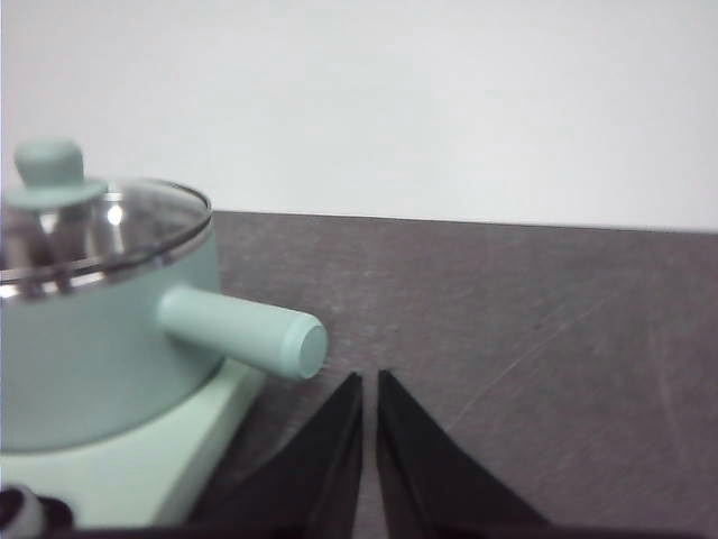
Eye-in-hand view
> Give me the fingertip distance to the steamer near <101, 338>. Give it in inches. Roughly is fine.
The steamer near <101, 338> sits 7 inches from the gripper's fingertips.
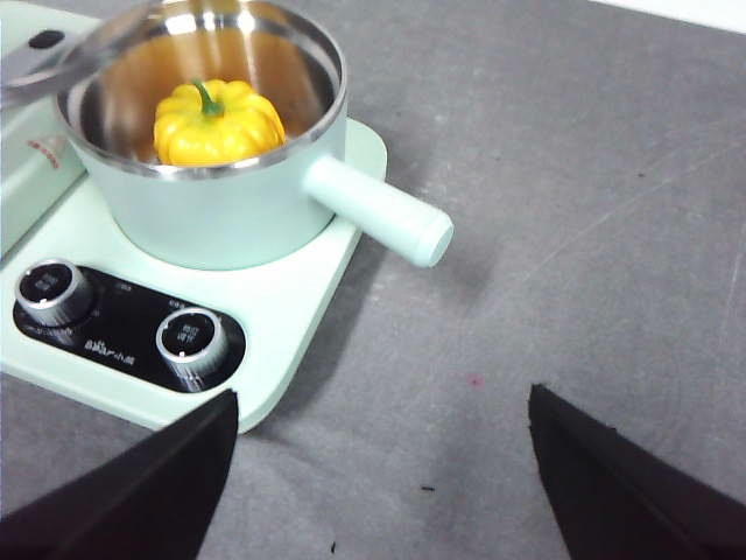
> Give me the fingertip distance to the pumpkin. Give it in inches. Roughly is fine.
The pumpkin sits 10 inches from the gripper's fingertips.
